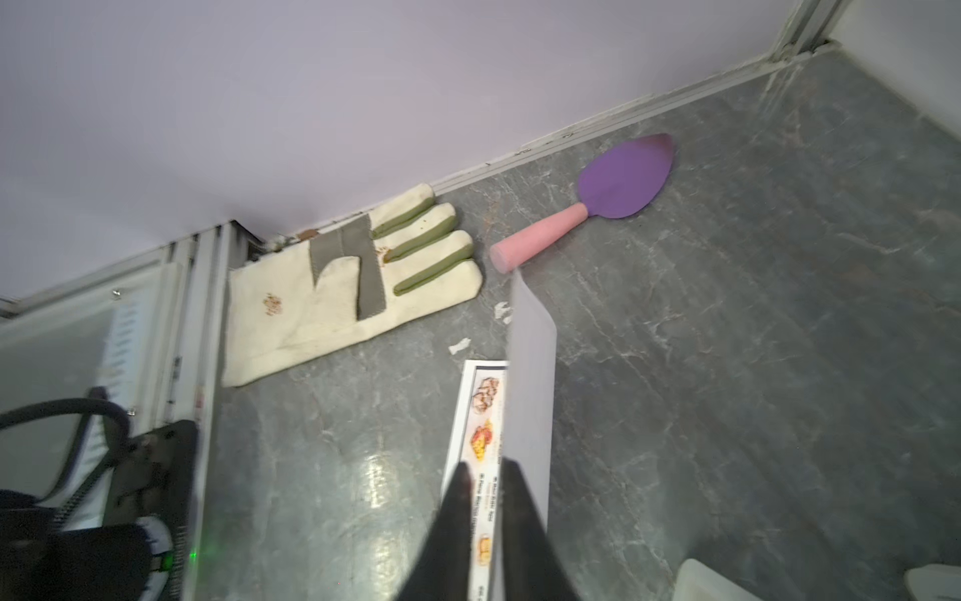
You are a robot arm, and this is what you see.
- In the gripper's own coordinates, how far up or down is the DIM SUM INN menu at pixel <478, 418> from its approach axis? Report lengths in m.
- It's 0.111 m down.
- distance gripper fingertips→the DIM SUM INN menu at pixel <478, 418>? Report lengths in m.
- That's about 0.172 m.
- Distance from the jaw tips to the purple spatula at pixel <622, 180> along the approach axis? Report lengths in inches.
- About 10.9 in.
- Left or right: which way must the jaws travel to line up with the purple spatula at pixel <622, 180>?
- Looks like right.
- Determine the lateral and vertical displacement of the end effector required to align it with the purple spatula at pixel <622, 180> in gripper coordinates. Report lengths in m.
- The gripper should go 0.133 m right and 0.032 m up.
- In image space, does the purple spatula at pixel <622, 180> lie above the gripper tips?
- Yes.
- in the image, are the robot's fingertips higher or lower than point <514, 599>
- The robot's fingertips are higher in the image.
